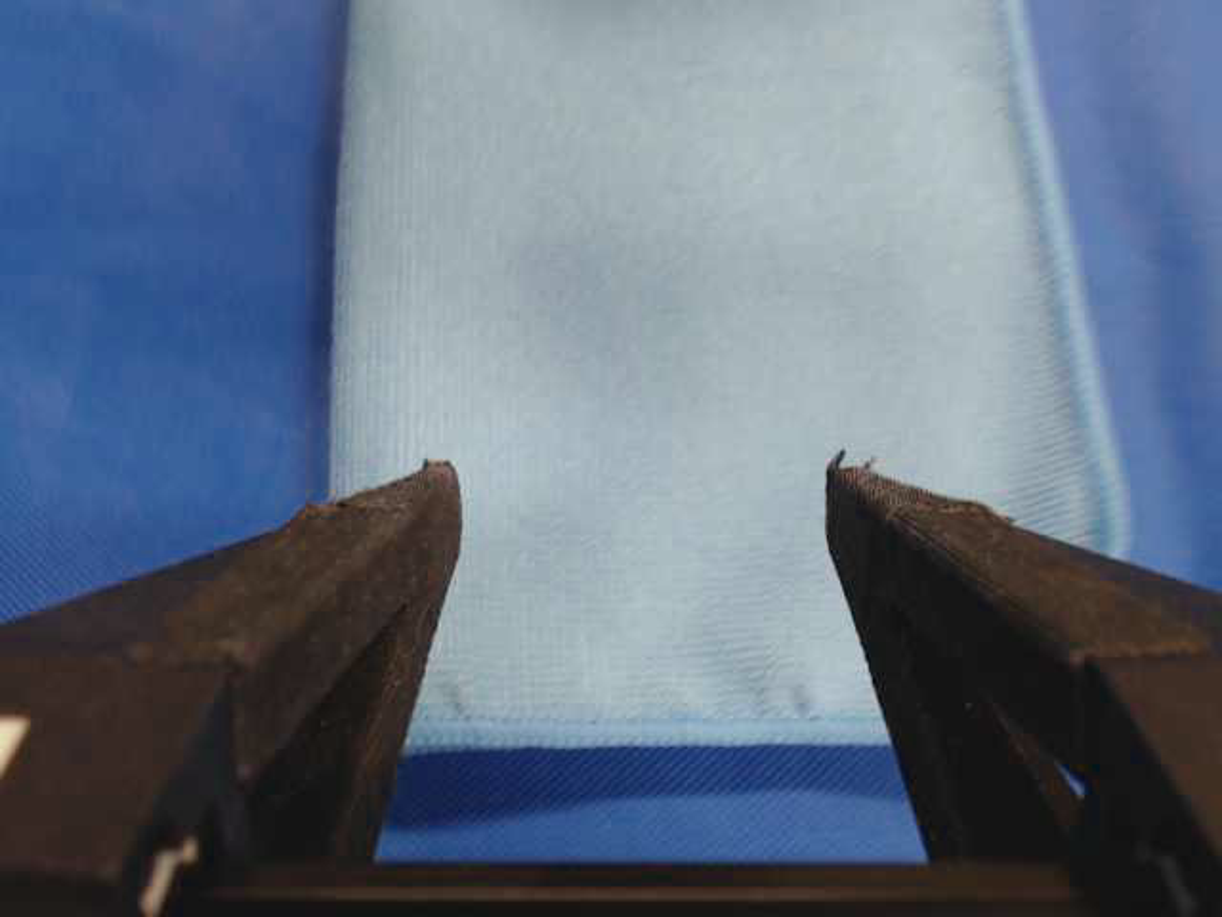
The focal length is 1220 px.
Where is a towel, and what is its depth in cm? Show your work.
Position in the image: (707, 346)
Edge pixels: (335, 373), (1070, 373)
Size in pixels = 1070 - 335 = 735 px
Physical size ≈ 14.7 cm
Depth = focal length × physical size / size in pixels = 1220 × 14.7 / 735 = 24.4 cm
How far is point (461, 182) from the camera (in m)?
0.259
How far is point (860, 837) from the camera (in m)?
0.217
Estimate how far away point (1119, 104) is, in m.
0.262
